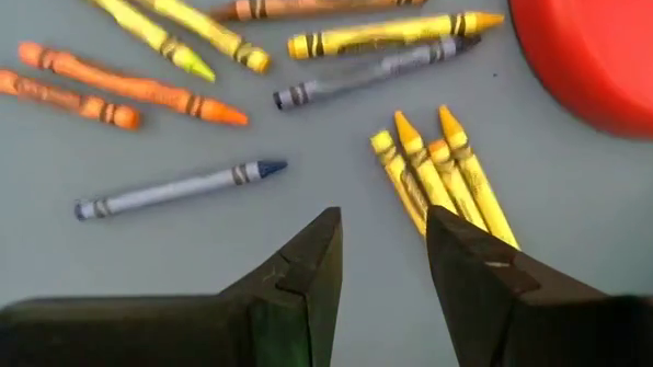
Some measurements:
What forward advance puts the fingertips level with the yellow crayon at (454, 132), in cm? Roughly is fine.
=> 5 cm ahead.
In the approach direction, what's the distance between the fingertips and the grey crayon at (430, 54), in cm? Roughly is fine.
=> 6 cm more.
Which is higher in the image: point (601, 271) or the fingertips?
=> The fingertips are higher in the image.
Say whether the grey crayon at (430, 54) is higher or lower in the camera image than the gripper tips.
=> In the camera image, the grey crayon at (430, 54) appears higher than the gripper tips.
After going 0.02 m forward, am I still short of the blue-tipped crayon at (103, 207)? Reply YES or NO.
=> YES.
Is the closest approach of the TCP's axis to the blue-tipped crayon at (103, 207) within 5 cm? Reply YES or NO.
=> NO.
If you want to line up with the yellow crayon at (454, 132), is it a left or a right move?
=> From what I can see, right.
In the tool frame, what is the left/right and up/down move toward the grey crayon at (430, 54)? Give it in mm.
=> The gripper should go 22 mm to the right and 48 mm up.
